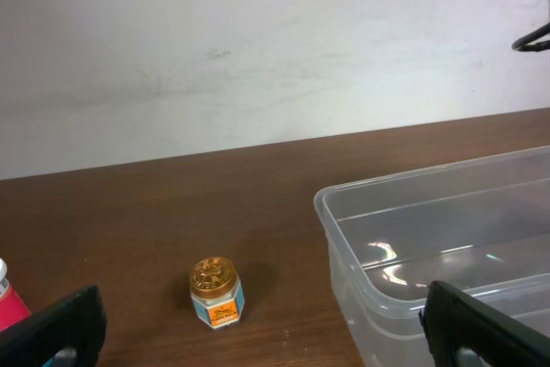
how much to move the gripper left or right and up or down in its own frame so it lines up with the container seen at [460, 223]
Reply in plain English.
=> Aligning the claw with the container seen at [460, 223] in the gripper frame takes 190 millimetres to the right and 105 millimetres down.
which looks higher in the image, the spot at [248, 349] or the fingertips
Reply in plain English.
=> In the image, the fingertips appear higher than the spot at [248, 349].
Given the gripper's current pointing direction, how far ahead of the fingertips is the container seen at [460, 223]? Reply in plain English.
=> For the fingertips to be even with the container seen at [460, 223], the arm must advance 203 millimetres.
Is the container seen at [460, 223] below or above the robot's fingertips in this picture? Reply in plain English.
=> The container seen at [460, 223] appears above the robot's fingertips in the picture.
